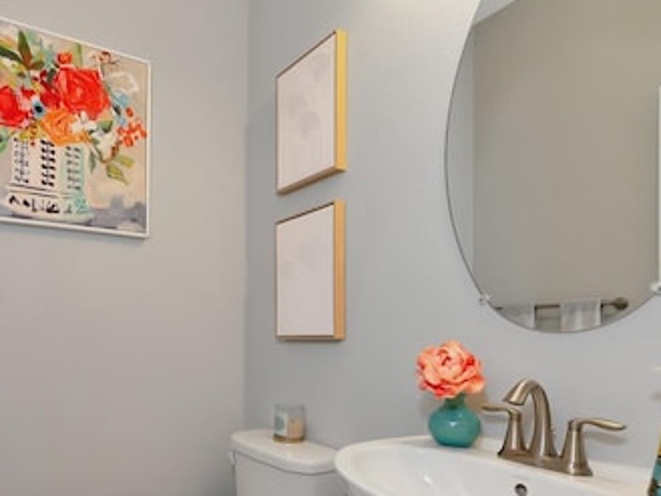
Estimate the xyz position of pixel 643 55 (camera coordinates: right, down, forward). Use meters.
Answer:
(0.48, -0.29, 0.94)

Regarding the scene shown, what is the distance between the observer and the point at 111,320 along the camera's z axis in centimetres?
138

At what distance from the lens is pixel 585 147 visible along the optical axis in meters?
0.99

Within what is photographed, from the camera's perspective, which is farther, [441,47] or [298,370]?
[298,370]

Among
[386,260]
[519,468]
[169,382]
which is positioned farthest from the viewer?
[169,382]

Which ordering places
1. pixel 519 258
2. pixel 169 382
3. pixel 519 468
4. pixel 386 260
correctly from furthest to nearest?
pixel 169 382
pixel 386 260
pixel 519 258
pixel 519 468

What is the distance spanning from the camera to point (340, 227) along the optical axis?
1.37 m

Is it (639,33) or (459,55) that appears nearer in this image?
(639,33)

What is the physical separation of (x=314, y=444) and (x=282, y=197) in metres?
0.79

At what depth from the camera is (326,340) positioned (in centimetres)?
138

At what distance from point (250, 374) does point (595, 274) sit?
43.4 inches

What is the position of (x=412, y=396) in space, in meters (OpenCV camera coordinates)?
(0.18, 0.36, 1.14)

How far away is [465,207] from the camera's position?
1.12 metres

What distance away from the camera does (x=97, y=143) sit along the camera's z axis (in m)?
1.42

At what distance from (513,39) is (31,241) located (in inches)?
50.4

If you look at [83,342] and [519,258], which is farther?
[83,342]

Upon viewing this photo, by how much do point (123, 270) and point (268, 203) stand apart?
54 centimetres

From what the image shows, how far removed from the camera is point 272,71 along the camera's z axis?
172 cm

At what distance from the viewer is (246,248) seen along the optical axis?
174 centimetres

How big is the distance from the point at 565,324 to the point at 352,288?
0.53 m

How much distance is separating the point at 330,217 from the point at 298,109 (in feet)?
1.26

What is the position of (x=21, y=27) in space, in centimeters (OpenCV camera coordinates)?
(-89, -63, 132)

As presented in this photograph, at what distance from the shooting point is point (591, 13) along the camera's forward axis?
1015 millimetres
